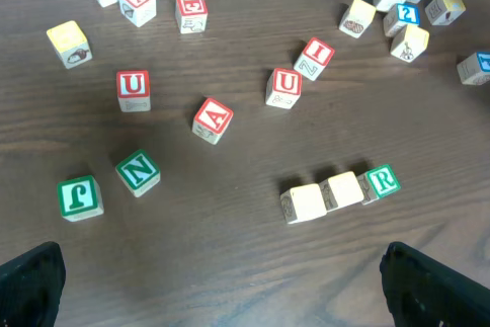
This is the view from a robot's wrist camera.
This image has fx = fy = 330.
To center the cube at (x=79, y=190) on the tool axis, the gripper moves 11.7 centimetres to the left and 8.2 centimetres down.
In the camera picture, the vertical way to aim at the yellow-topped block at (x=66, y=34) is up.
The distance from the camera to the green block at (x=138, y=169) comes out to 28.9 centimetres.
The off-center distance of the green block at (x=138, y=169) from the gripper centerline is 7.1 centimetres to the left.
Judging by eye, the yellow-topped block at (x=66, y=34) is 32.4 centimetres from the camera.
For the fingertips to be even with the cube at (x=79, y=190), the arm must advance 15.8 centimetres.
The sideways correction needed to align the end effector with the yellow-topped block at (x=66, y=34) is 15.2 centimetres to the left.
